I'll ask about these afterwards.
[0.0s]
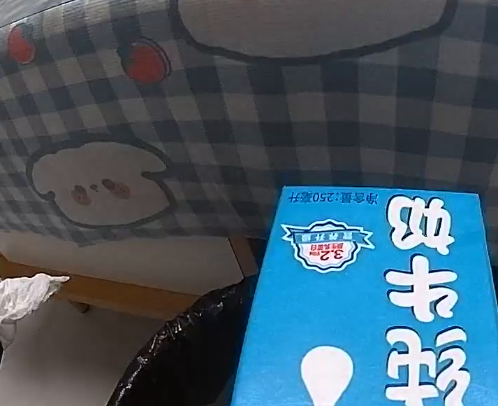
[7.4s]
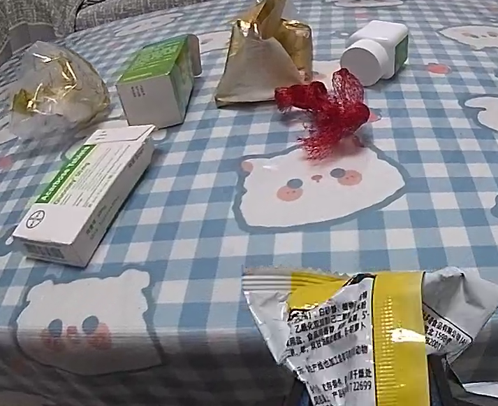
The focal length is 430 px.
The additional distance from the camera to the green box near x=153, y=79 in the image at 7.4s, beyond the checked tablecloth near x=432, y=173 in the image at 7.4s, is 0.069 metres.
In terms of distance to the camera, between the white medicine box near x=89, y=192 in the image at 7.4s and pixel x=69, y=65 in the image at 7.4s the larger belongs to pixel x=69, y=65 in the image at 7.4s.
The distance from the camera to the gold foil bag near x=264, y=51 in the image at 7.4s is 0.315 metres.
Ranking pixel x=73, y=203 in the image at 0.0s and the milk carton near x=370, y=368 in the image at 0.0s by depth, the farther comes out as pixel x=73, y=203 in the image at 0.0s.
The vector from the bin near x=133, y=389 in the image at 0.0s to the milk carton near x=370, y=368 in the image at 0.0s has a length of 0.222 metres.
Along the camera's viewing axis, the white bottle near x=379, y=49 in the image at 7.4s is 0.327 metres out.
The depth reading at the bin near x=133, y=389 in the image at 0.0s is 0.263 metres.
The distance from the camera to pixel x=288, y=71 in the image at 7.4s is 0.325 metres.
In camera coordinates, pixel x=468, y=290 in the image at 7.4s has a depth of 0.112 metres.
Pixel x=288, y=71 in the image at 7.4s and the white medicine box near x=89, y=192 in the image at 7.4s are 0.172 metres apart.
